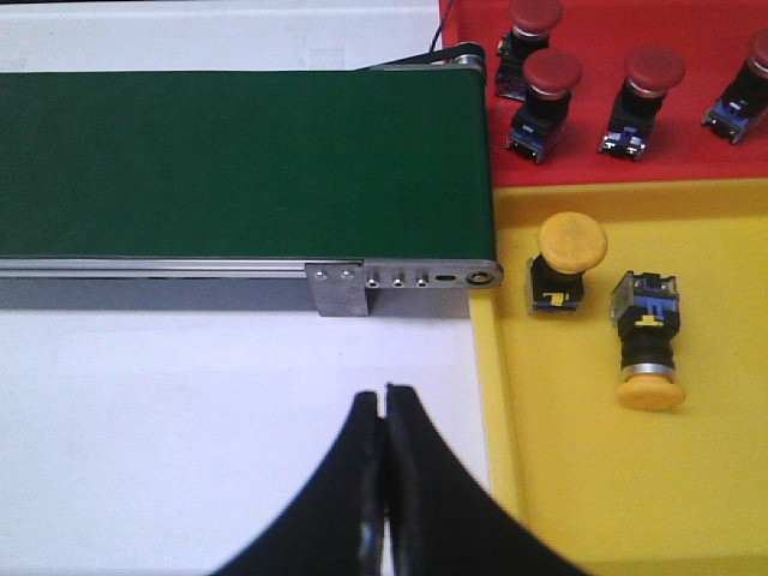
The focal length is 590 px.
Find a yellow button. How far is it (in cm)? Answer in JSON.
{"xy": [571, 240], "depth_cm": 33.0}
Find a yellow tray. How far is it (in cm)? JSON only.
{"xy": [633, 492], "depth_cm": 33.8}
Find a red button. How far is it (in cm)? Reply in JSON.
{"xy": [654, 69], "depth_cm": 38.5}
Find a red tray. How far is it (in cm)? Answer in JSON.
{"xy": [711, 30], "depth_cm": 51.1}
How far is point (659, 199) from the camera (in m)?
0.409
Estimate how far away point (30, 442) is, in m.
0.369
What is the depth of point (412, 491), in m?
0.078
